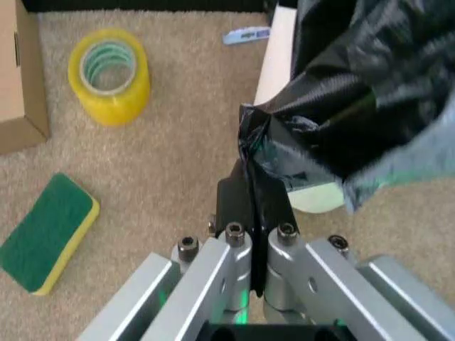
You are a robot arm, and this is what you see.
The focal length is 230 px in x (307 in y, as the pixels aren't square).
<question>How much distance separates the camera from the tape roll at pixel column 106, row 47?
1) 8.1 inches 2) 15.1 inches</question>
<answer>2</answer>
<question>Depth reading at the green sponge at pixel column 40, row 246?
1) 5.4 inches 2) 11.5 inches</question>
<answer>2</answer>
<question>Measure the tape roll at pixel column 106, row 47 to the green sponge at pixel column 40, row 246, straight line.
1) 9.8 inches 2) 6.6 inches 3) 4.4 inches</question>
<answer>1</answer>
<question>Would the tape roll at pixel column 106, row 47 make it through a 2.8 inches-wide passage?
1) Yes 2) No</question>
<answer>2</answer>
